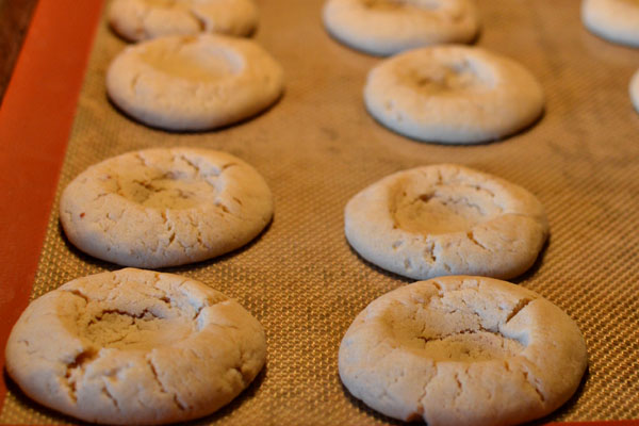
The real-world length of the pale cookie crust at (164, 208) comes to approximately 5.5 centimetres.
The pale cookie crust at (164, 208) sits 29.3 centimetres from the camera.
